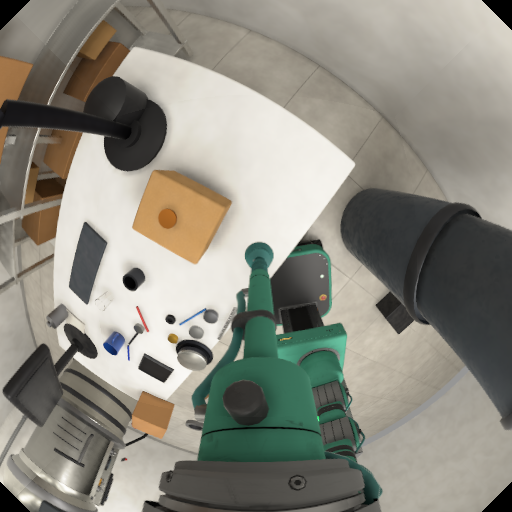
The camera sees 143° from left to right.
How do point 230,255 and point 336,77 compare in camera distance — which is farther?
point 336,77

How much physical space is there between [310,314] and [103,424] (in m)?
2.76

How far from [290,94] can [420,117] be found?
2.903ft

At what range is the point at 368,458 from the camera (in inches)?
126.43

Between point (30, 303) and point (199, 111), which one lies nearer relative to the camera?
point (199, 111)

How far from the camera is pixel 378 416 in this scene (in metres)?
2.71

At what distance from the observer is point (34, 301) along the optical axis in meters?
1.85

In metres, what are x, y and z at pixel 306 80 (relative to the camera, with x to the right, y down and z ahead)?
(0.351, -1.221, 1.032)

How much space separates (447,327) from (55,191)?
7.744 feet

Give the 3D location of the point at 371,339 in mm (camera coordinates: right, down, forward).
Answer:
(1233, 892, 1831)

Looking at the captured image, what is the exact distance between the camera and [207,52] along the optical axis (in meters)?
0.94

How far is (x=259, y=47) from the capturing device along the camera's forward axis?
931 millimetres

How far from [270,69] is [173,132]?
1.09m

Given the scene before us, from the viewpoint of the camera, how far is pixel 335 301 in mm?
1648

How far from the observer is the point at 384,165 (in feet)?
4.04

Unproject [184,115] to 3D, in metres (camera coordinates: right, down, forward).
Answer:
(-0.222, -0.436, 0.508)

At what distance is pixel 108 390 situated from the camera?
5.879 feet

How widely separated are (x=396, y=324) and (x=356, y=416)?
2584mm

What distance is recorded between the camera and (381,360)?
198.0cm

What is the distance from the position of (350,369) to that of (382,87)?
2.71 metres

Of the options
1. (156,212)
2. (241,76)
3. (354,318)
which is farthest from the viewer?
(354,318)

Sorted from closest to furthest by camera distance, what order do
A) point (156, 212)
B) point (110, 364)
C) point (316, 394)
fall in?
point (156, 212), point (316, 394), point (110, 364)

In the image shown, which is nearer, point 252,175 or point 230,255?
point 252,175
